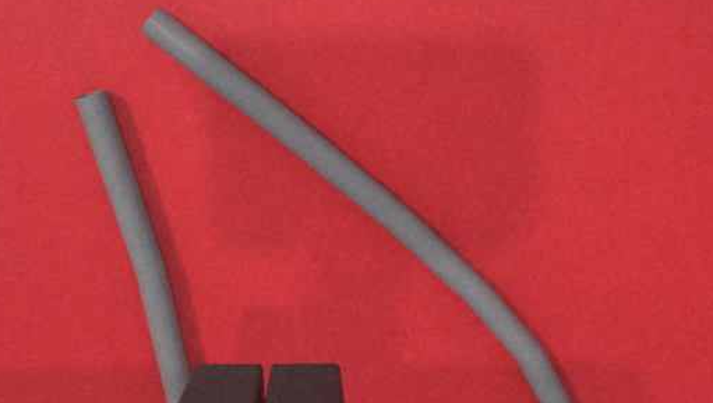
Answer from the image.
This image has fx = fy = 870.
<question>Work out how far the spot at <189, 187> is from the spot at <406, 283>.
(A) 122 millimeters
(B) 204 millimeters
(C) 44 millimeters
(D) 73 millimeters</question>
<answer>C</answer>
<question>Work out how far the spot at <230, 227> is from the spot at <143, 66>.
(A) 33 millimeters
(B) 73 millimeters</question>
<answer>A</answer>
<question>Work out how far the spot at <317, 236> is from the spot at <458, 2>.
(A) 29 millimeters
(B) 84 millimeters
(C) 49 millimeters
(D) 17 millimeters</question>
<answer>C</answer>
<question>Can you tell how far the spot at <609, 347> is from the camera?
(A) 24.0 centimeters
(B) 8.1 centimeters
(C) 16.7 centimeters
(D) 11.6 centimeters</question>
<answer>C</answer>
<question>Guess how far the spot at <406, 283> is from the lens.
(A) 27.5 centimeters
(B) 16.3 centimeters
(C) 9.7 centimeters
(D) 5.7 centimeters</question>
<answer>B</answer>
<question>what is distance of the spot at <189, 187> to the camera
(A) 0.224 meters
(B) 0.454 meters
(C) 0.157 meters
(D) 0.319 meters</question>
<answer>C</answer>
